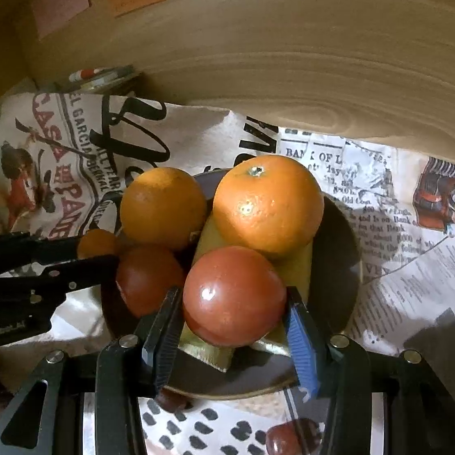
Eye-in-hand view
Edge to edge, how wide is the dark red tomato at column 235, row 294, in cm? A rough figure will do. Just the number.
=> 4
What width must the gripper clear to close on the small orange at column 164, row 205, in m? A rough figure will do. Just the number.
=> 0.06
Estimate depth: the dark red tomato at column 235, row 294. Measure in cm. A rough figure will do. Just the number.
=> 9
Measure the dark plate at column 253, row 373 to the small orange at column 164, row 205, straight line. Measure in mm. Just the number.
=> 117
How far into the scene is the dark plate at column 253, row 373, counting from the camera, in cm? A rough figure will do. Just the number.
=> 13
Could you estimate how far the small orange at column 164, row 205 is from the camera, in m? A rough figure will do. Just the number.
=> 0.16
